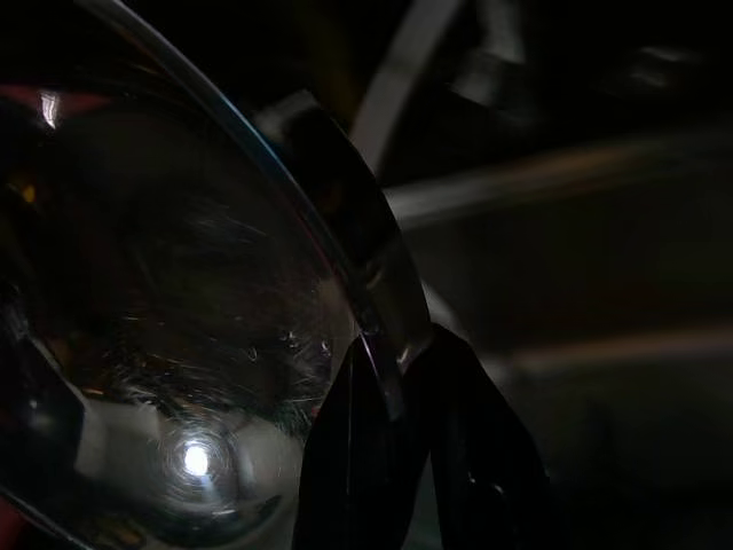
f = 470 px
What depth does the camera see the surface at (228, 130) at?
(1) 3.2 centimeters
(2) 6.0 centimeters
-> 2
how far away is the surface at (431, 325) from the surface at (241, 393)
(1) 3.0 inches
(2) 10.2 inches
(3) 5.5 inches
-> 1
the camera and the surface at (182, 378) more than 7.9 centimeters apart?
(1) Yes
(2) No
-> 1
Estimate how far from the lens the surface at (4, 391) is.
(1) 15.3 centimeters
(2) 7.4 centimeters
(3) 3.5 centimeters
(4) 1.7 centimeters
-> 1
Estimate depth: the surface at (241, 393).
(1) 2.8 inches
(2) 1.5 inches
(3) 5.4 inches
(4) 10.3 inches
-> 3
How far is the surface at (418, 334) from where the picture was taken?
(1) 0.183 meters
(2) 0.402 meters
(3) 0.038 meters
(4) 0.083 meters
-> 4
